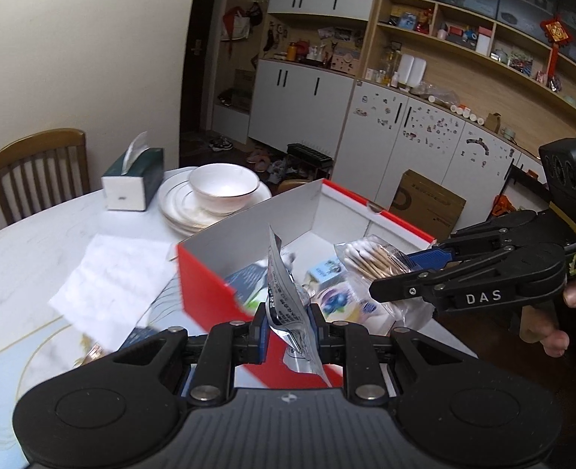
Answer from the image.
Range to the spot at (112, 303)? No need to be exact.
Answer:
0.3 meters
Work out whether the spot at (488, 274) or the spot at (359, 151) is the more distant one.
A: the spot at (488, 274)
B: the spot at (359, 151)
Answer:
B
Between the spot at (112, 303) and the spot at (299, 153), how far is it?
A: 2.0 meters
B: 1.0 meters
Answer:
A
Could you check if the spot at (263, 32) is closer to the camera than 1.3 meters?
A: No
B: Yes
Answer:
A
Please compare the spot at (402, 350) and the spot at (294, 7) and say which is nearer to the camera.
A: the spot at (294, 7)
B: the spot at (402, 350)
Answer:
B
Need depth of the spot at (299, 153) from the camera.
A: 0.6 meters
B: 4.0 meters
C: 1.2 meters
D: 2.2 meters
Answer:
D
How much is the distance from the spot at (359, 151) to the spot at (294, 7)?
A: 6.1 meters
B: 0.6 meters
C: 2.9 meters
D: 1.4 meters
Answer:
D
